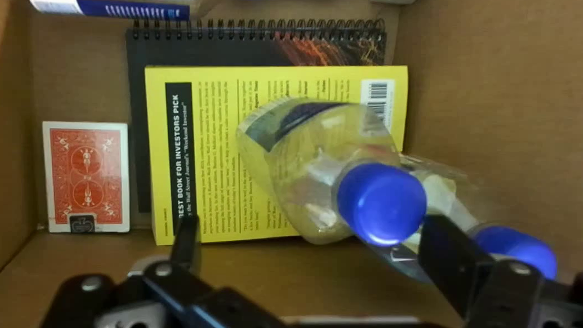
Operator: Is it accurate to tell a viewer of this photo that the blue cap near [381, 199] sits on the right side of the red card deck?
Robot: yes
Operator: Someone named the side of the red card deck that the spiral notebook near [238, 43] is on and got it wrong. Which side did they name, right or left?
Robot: left
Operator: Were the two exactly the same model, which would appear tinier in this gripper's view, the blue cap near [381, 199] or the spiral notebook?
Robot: the spiral notebook
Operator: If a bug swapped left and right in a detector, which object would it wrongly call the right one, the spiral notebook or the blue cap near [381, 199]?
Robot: the spiral notebook
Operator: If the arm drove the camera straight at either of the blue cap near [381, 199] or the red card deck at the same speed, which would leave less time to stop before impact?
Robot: the blue cap
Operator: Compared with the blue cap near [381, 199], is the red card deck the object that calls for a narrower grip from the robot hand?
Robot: no
